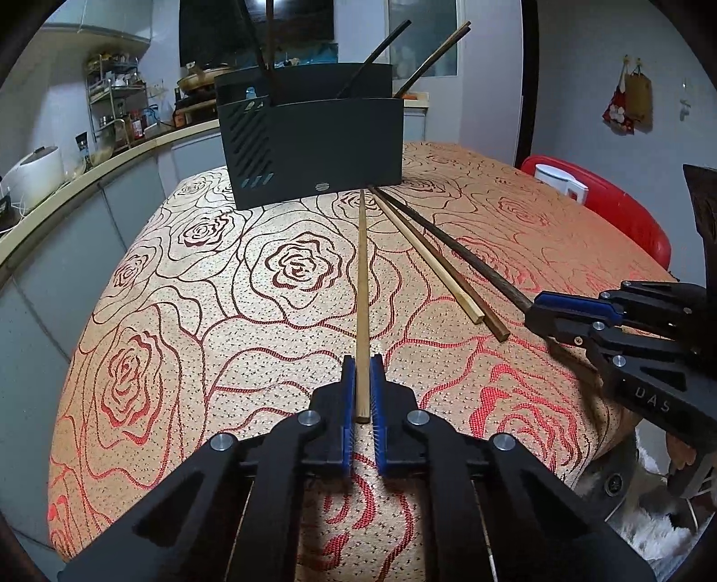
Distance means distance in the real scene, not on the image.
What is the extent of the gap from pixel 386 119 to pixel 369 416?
30.3 centimetres

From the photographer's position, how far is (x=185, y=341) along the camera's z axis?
5.69 inches

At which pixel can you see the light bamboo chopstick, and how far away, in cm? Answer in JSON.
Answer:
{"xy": [362, 287], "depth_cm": 17.9}

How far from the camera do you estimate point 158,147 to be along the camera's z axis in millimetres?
821

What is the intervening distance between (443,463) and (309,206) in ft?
0.904

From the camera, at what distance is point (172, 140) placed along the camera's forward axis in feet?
2.721

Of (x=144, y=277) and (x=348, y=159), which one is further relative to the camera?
(x=348, y=159)

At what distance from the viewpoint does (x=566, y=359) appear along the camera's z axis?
0.412ft

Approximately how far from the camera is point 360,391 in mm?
121

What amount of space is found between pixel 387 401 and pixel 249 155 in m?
0.280

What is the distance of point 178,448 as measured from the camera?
94mm

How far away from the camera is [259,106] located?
226 millimetres

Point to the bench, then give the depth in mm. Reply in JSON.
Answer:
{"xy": [179, 314], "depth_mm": 163}

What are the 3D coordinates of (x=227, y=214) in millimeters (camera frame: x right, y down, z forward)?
(-150, -89, 286)

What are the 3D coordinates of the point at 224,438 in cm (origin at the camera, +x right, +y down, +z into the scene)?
(-3.7, 4.1, 6.3)

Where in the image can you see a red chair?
(630, 215)

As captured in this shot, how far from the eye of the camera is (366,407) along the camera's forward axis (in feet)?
0.373

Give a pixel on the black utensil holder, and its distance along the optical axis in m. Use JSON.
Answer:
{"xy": [314, 147], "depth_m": 0.275}

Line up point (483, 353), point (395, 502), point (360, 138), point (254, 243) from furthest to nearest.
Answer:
point (360, 138) > point (254, 243) > point (483, 353) > point (395, 502)

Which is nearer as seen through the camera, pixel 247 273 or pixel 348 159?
pixel 247 273

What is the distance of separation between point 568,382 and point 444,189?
0.909 feet
